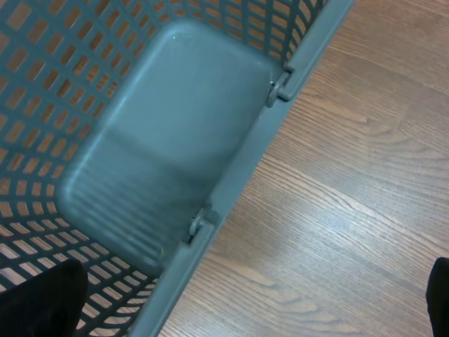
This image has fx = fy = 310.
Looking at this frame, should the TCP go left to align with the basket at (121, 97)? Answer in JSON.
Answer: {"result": true}
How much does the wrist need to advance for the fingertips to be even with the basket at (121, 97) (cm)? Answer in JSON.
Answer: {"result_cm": 40}
